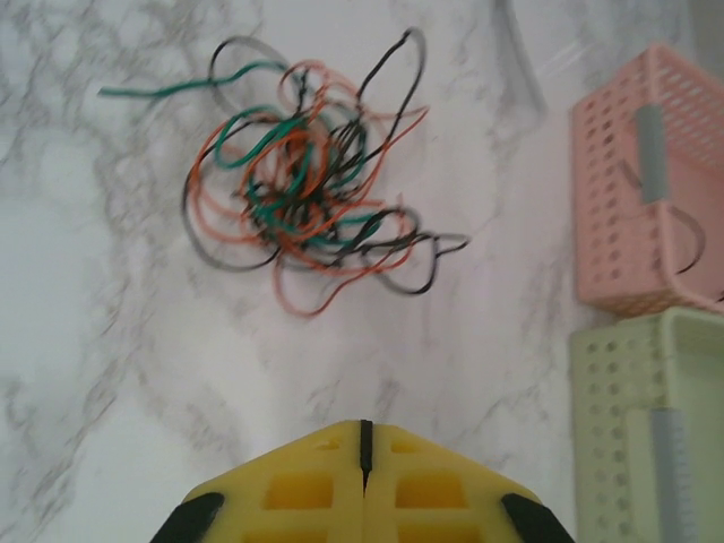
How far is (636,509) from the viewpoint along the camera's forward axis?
0.277 m

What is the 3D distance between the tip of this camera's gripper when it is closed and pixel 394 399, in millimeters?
187

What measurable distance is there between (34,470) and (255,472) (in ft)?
0.591

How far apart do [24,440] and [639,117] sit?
0.425 meters

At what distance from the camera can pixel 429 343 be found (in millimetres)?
294

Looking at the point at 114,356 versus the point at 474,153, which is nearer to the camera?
the point at 114,356

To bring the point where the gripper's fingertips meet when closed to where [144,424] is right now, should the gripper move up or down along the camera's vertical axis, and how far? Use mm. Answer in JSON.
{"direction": "down", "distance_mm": 36}

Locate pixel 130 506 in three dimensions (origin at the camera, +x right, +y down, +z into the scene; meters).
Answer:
(-0.106, 0.106, 0.202)

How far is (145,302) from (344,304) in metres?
0.110

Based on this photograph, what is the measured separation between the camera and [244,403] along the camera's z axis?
0.234 metres

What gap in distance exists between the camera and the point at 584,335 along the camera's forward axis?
0.340m

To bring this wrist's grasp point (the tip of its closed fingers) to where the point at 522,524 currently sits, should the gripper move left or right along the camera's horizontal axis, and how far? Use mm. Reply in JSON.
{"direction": "right", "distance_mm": 20}

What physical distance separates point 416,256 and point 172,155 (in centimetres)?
16.2

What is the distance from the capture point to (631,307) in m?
0.341

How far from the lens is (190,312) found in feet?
0.758

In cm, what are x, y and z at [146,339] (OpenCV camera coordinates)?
(-10.6, 3.2, 21.9)

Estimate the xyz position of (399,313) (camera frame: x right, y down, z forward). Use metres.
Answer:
(0.024, 0.025, 0.288)

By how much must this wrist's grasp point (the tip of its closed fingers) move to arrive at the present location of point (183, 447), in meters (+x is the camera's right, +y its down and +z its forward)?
(-0.088, 0.049, 0.124)

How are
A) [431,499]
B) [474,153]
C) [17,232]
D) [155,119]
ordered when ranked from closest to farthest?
1. [431,499]
2. [17,232]
3. [155,119]
4. [474,153]

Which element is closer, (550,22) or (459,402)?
(459,402)

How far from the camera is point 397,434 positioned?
0.083 metres

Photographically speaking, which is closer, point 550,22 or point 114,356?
point 114,356

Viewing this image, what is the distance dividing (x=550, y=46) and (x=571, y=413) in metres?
0.337

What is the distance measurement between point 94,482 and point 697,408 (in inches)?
18.88

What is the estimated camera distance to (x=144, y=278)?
0.735 ft

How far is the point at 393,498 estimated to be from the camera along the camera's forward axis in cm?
6.4

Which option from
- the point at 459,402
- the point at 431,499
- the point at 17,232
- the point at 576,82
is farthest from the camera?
the point at 576,82
